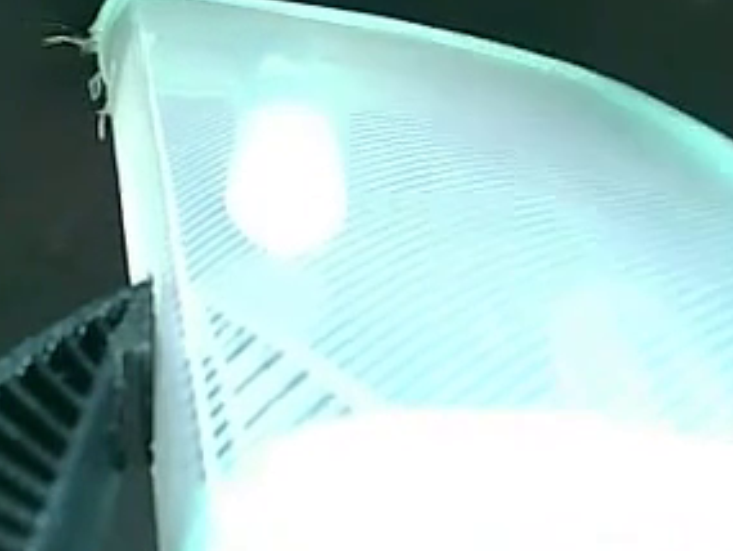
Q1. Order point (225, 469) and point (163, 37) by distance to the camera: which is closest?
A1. point (225, 469)

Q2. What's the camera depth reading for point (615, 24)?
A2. 30.4 centimetres

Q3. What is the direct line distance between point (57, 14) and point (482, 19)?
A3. 10.7 centimetres

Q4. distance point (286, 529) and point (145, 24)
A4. 17.0 centimetres

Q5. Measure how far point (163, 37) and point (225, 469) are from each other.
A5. 15.6 centimetres

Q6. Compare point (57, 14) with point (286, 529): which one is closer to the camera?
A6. point (286, 529)

